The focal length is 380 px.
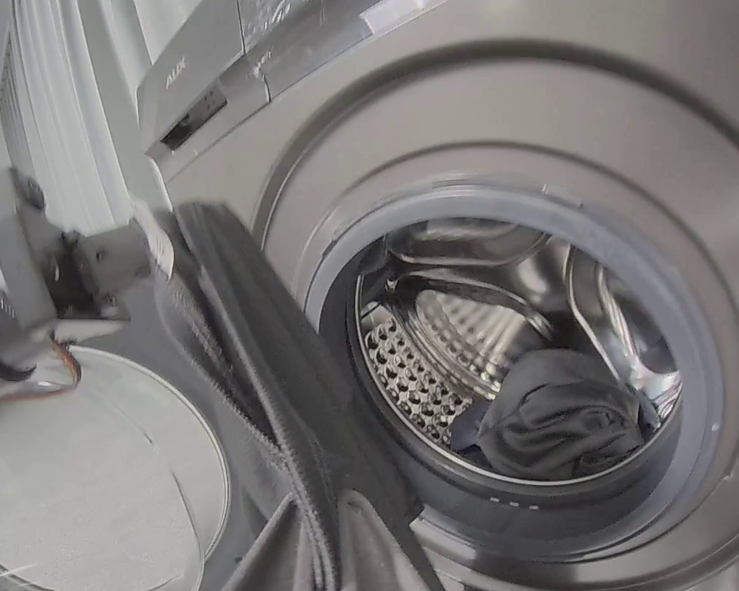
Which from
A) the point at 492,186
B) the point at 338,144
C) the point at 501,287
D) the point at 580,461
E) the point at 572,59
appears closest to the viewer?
the point at 572,59

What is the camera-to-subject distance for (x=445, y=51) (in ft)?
0.589

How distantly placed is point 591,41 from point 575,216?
0.279 ft

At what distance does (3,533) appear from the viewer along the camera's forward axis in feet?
0.753

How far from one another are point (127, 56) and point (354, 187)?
1.482 meters

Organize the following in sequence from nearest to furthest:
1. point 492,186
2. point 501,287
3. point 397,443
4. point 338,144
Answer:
point 492,186 < point 338,144 < point 397,443 < point 501,287

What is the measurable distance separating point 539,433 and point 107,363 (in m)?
0.426

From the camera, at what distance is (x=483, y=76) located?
18.0cm

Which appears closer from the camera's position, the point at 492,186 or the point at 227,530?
the point at 492,186

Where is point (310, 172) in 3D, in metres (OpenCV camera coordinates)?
(-0.043, -0.092, 0.273)

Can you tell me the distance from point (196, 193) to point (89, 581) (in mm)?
444

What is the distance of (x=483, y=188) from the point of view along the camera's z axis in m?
0.205

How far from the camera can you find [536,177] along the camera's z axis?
0.191 m

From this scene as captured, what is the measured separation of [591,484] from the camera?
0.306m

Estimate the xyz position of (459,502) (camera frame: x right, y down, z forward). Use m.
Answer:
(0.097, 0.212, 0.359)

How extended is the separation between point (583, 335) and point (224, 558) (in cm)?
51.7

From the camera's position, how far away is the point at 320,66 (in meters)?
0.218

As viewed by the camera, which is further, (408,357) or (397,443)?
(408,357)

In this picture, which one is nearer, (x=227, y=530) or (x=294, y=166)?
(x=294, y=166)

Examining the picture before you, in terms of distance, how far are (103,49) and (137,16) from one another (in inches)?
9.38

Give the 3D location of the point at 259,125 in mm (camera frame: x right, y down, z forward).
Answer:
(-83, -132, 268)

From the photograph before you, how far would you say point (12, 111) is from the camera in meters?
2.226

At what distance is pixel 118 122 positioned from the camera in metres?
1.196
